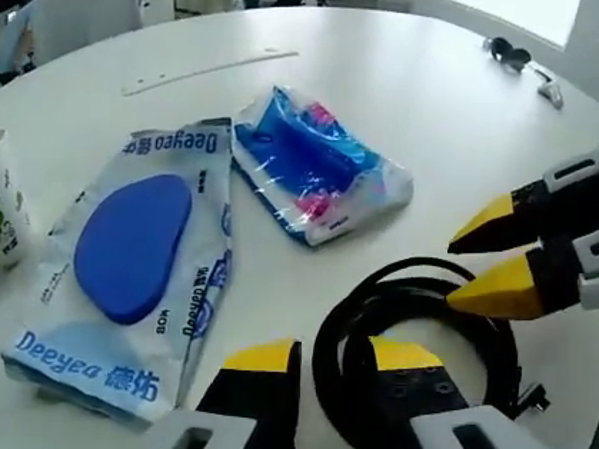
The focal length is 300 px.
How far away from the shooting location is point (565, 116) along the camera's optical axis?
0.466 metres

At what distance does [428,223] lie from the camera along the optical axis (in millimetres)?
204

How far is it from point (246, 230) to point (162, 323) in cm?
8.0

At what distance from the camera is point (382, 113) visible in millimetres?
318

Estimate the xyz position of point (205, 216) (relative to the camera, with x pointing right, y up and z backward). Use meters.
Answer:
(-0.061, 0.005, -0.189)

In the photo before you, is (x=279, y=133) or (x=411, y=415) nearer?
(x=411, y=415)

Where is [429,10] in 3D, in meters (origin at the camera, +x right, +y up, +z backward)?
(1.019, 1.725, -1.826)

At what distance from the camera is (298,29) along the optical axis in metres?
0.610

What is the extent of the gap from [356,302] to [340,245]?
45mm

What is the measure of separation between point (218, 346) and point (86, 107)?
373 mm

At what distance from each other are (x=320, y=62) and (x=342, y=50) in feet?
0.333

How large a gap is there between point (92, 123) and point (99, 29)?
894 millimetres

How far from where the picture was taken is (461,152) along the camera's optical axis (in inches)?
10.89

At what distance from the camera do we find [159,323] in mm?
137

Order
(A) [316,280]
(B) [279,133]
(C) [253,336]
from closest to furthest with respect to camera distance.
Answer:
(C) [253,336] → (A) [316,280] → (B) [279,133]

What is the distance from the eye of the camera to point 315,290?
164 millimetres

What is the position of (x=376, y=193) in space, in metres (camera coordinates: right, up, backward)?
(0.049, 0.019, -0.186)

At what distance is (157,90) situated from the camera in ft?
1.108

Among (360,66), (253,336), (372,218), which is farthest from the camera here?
(360,66)

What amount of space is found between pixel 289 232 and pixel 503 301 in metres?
0.127

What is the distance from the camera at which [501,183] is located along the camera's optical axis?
24.7 cm

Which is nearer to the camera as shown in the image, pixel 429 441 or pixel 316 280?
pixel 429 441

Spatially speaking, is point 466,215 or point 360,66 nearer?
point 466,215
